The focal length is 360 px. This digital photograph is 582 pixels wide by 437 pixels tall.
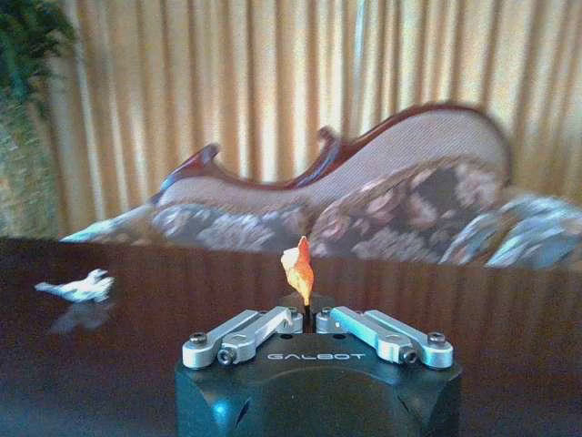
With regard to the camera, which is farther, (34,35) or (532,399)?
(34,35)

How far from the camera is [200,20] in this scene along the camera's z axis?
2069mm

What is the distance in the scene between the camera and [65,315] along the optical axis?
0.371 m

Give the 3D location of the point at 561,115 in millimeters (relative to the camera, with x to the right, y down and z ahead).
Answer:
(1498, -575, 1925)

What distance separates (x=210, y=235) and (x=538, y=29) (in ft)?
6.441

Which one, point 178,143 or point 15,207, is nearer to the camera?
point 15,207

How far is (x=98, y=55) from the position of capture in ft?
7.268

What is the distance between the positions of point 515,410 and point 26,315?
45.5cm

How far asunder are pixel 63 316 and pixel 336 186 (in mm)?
1361

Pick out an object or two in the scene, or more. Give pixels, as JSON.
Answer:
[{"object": "orange scrap", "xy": [299, 268]}]

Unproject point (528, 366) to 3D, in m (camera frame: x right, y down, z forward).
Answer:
(0.200, 0.121, 0.292)

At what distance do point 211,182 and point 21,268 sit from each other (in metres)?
1.267

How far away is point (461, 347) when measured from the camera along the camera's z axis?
31.5cm

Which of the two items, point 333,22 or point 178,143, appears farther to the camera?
point 178,143

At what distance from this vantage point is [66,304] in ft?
1.292

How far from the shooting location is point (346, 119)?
2058mm

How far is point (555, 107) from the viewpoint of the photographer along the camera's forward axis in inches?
75.81

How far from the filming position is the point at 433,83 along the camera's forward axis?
1.984 m
